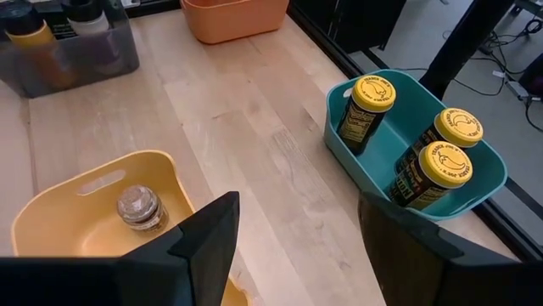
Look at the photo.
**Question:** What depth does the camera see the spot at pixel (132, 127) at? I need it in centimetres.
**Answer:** Approximately 39.6 centimetres.

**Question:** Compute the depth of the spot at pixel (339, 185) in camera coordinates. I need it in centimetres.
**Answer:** It's about 37.3 centimetres away.

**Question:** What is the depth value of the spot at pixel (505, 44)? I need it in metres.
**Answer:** 2.189 metres.

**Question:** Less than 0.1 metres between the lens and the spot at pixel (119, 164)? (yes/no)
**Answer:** no

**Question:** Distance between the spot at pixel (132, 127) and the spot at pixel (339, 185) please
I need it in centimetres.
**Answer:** Looks like 30.5 centimetres.

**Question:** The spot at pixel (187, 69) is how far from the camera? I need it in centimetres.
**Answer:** Approximately 47.3 centimetres.

